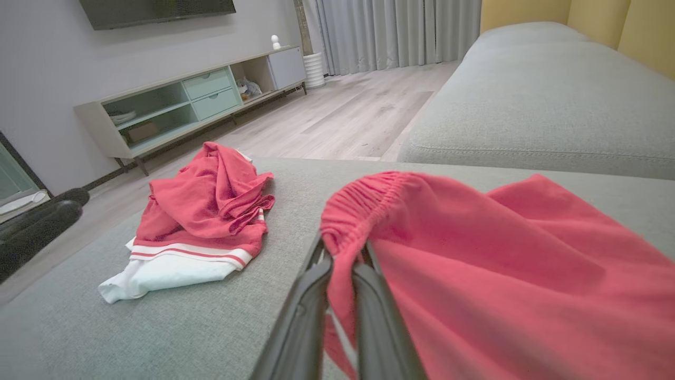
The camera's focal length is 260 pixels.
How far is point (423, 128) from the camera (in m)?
0.555
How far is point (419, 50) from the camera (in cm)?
311.8
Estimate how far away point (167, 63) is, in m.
2.010
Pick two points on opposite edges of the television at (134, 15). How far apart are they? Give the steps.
True size: about 100.0 cm
Edge pixels: (87, 15), (220, 15)
Size in the image = 220 - 87 = 133 px
